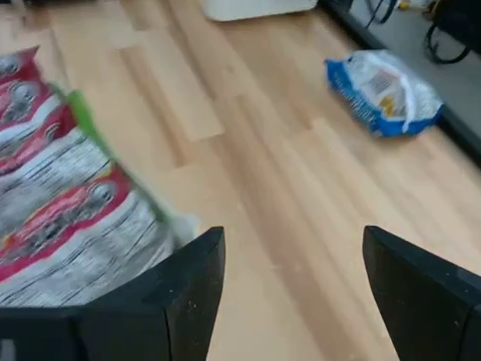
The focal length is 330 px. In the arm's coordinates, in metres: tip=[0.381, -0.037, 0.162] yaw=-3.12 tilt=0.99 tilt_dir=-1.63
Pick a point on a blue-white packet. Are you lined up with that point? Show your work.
Blue-white packet: at (395, 103)
Spot straight below the gripper: (253, 336)
Offset right in the picture ≈ 0.153 m
Offset up in the picture ≈ 0.239 m
Picture right, in the arm's axes = (cos(yaw), sin(yaw)) = (cos(-3.12), sin(-3.12)) = (-1.000, -0.022)
Picture up, in the arm's axes = (-sin(yaw), cos(yaw)) = (0.022, -1.000)
Move = offset right × picture right + offset up × picture up = 0.153 × (-1.000, -0.022) + 0.239 × (0.022, -1.000) = (-0.148, -0.242) m
Target = tip + move = (0.381, -0.037) + (-0.148, -0.242) = (0.233, -0.279) m
Distance to move = √((-0.148)² + (-0.242)²) = 0.284 m
Lined up (within 0.02 m)? 0.284 ≥ 0.02, so no
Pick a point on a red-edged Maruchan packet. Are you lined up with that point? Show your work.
Red-edged Maruchan packet: at (7, 68)
Spot straight below the gripper: (253, 336)
Offset right in the picture ≈ -0.174 m
Offset up in the picture ≈ 0.132 m
Picture right, in the arm's axes = (cos(yaw), sin(yaw)) = (cos(-3.12), sin(-3.12)) = (-1.000, -0.022)
Picture up, in the arm's axes = (-sin(yaw), cos(yaw)) = (0.022, -1.000)
Move = offset right × picture right + offset up × picture up = -0.174 × (-1.000, -0.022) + 0.132 × (0.022, -1.000) = (0.177, -0.128) m
Target = tip + move = (0.381, -0.037) + (0.177, -0.128) = (0.558, -0.165) m
Distance to move = √(0.177² + (-0.128)²) = 0.218 m
Lined up (within 0.02 m)? 0.218 ≥ 0.02, so no
